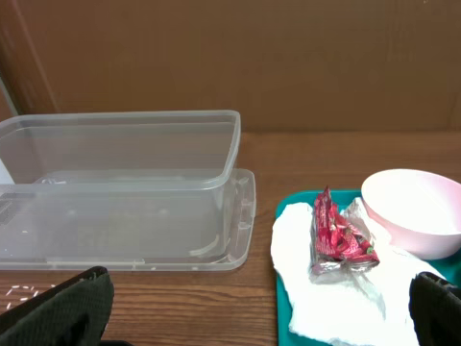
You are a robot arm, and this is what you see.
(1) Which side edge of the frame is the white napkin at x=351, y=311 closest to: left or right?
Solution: Right.
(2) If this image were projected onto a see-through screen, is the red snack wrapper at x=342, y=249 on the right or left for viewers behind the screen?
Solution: Left.
